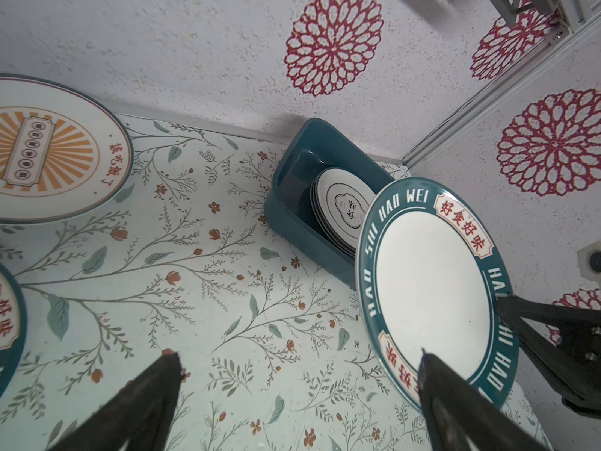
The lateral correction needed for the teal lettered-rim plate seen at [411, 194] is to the right.
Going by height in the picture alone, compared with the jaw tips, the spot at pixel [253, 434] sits lower.
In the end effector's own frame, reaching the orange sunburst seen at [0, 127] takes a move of 0.313 m to the left, 0.054 m up and 0.224 m forward.
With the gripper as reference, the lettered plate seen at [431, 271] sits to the right.
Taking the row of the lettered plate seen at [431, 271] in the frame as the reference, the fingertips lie below it.
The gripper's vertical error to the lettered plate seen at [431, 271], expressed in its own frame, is 0.049 m down.
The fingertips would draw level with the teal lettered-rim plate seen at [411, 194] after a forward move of 0.148 m.
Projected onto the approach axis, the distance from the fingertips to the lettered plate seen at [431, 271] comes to 0.121 m.
